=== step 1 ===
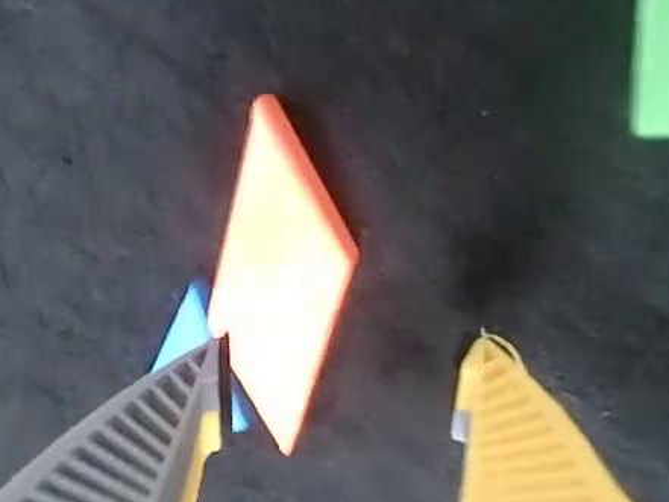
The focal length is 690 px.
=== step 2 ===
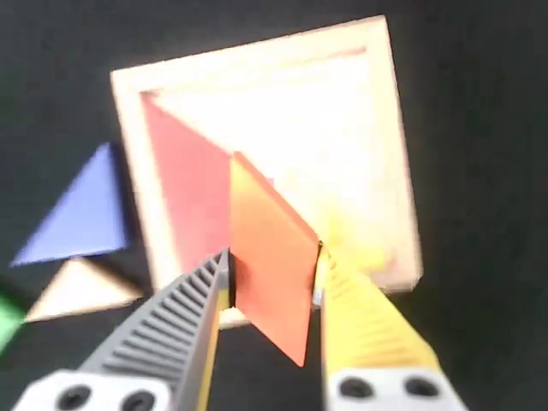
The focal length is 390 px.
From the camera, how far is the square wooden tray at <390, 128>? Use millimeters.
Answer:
174
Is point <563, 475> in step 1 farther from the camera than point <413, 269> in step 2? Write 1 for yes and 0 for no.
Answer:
0
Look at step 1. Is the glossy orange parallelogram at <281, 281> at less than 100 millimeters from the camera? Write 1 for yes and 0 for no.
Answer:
0
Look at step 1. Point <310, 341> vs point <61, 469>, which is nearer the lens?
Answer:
point <61, 469>
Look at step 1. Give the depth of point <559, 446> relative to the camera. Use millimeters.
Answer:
101
